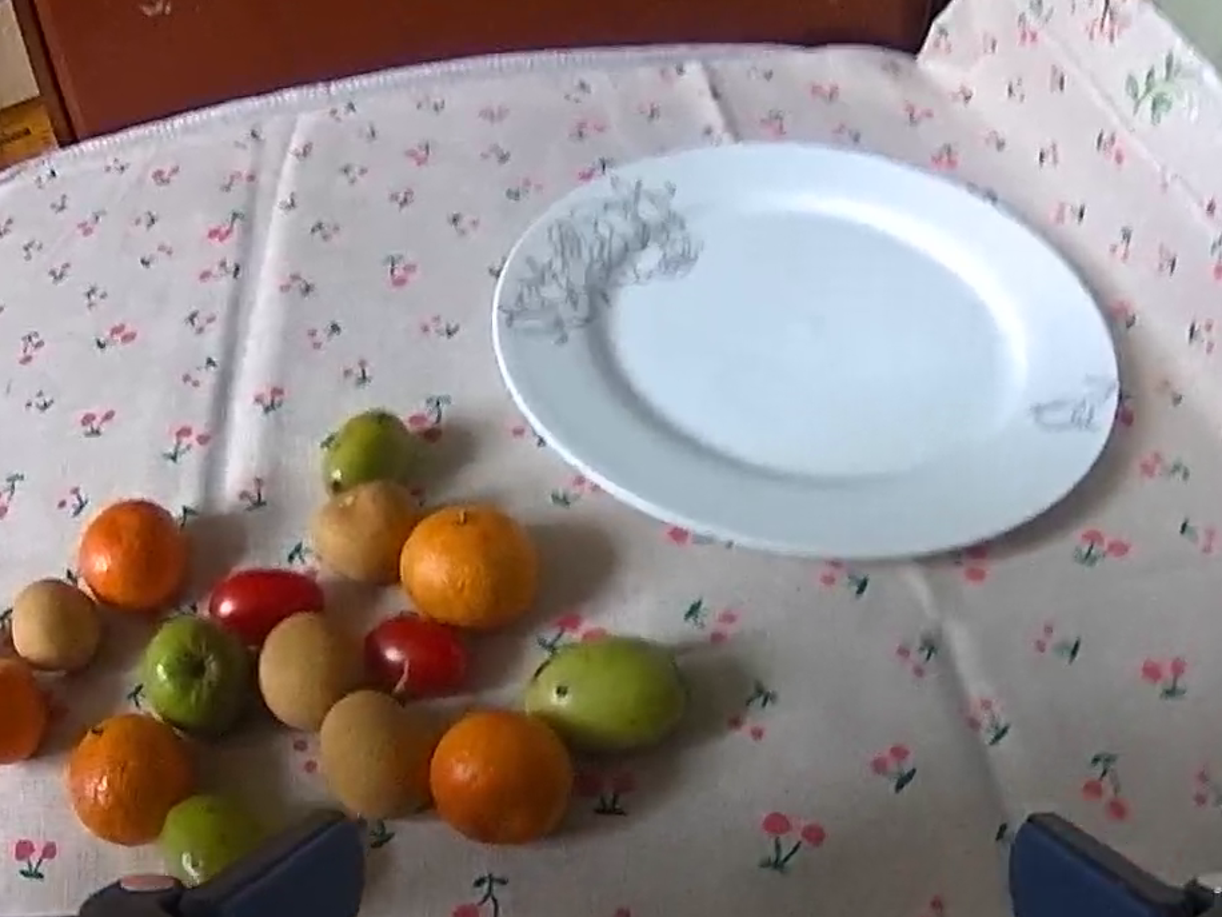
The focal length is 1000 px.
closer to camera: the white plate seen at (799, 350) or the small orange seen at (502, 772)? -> small orange
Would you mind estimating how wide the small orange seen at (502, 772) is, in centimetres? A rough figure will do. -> 3
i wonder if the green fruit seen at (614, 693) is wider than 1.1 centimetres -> Yes.
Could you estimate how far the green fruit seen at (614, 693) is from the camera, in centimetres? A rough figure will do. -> 22
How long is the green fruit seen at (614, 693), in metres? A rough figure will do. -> 0.04
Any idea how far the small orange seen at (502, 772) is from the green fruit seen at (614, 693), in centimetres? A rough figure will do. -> 3
